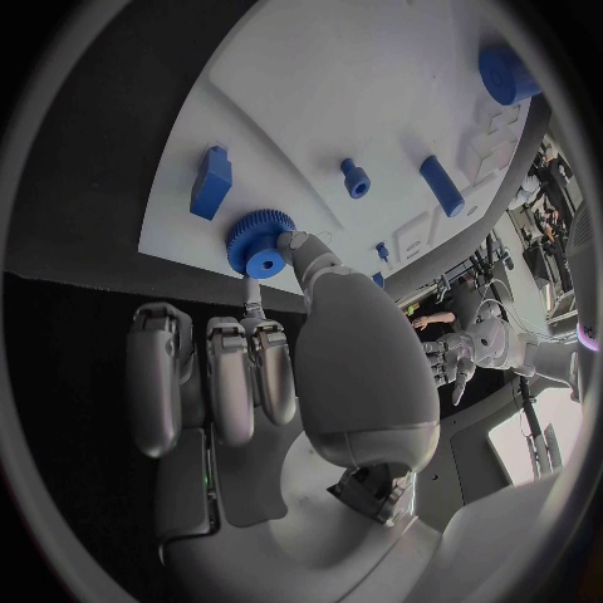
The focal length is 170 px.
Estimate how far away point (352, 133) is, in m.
0.07
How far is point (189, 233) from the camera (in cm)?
10.5
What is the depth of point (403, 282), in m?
0.45
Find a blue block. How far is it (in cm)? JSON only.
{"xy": [210, 181], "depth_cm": 5.9}
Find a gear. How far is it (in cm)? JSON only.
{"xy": [259, 245], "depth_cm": 12.1}
